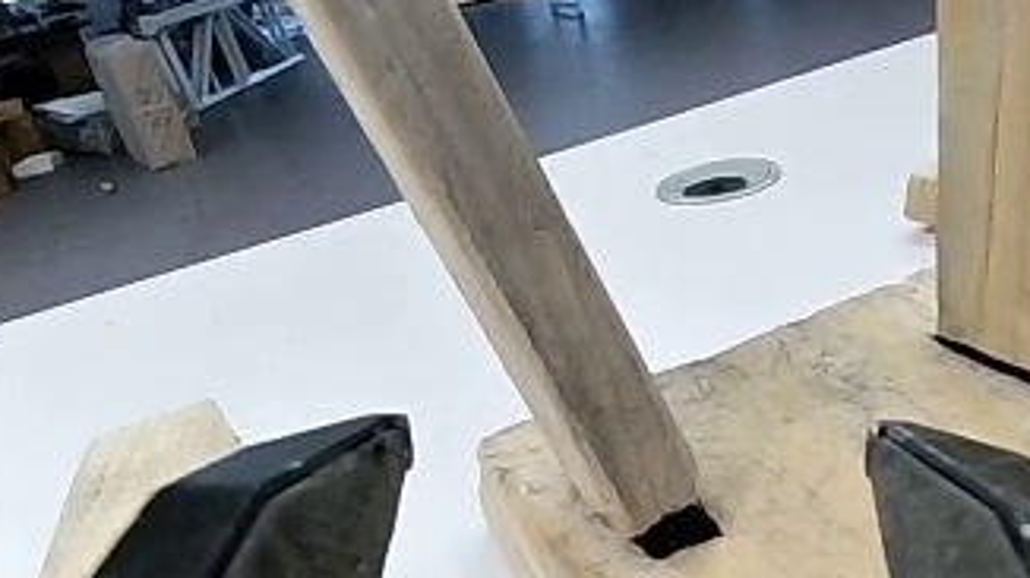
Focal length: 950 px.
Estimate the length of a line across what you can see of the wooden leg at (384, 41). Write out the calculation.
True size ≈ 2.1 cm
Opposite edges: (331, 73), (451, 3)
Size in the image = √((451 − 331)² + (73 − 3)²) = 139 px
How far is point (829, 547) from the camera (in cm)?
16.8
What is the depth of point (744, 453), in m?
0.194
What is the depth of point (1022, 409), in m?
0.196
